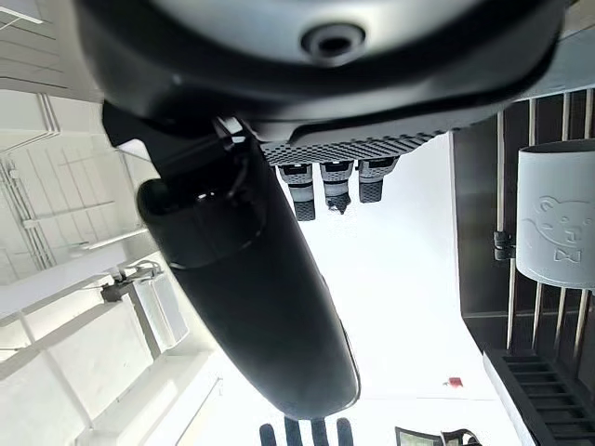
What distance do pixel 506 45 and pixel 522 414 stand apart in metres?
0.421

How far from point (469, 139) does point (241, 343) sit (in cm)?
46.0

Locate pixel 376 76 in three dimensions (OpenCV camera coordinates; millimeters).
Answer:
(13, -26, 47)

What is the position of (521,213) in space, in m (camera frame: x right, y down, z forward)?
(0.208, -0.016, 0.262)

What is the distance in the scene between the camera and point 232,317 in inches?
2.81

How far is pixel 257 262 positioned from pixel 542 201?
0.277 m

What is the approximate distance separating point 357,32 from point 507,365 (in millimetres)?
482

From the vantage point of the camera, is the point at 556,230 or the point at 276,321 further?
the point at 556,230

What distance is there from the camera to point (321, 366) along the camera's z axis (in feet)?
0.271

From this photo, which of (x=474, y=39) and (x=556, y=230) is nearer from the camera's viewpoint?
(x=474, y=39)

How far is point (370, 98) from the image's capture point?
0.166 feet

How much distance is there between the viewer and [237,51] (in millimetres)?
43

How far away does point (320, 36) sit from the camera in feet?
0.137

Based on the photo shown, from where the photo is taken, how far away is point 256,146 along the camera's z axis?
0.201 ft

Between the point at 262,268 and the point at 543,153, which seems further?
the point at 543,153

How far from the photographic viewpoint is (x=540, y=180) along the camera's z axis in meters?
0.235

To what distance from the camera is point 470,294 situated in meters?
0.494
